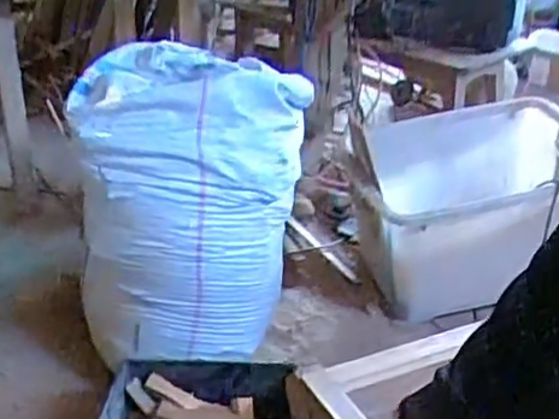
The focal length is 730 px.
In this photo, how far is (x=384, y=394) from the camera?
4.262ft

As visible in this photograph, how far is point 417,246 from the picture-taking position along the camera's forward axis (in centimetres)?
163.4

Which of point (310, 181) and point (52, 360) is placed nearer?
point (52, 360)

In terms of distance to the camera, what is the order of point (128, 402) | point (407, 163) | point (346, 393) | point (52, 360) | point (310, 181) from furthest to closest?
point (310, 181), point (407, 163), point (52, 360), point (128, 402), point (346, 393)

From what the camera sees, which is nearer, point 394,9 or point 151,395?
point 151,395

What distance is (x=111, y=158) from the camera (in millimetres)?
1352

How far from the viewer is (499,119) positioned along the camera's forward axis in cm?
192.3

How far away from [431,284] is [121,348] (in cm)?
71.0

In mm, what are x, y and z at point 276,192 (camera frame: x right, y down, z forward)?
(-6, -35, 1452)

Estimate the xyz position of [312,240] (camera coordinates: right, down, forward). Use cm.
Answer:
(9.1, 8.5, 202.7)

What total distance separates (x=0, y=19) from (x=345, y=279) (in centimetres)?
125.5

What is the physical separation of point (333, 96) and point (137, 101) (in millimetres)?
753

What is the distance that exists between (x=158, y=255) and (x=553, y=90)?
6.070 ft

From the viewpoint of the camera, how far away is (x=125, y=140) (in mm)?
1361

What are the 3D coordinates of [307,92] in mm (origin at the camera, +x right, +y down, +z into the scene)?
(60, -248, 1546)

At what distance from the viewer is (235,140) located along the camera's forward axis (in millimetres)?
1375

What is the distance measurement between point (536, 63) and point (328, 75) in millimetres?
1140

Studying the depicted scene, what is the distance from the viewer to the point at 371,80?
2.263m

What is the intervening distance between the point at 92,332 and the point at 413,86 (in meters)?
1.594

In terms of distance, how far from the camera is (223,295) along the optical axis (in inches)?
59.12

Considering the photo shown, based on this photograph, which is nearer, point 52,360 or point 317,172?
point 52,360

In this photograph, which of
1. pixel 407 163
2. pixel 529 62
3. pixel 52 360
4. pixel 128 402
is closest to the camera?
pixel 128 402

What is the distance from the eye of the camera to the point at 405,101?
8.825 ft
